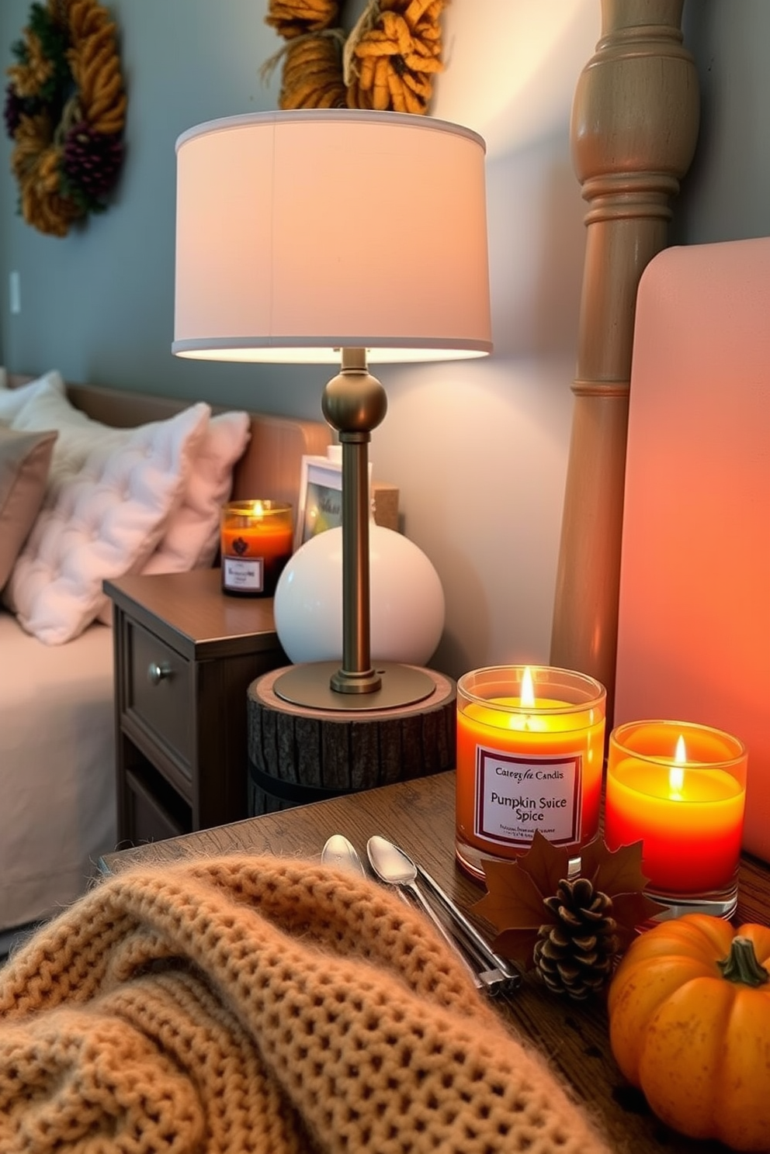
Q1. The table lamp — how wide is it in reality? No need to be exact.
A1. I'd put it at 25 cm.

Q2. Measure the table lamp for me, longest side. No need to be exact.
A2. About 48 cm, I think.

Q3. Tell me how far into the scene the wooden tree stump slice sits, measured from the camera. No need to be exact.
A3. The depth is 127 cm.

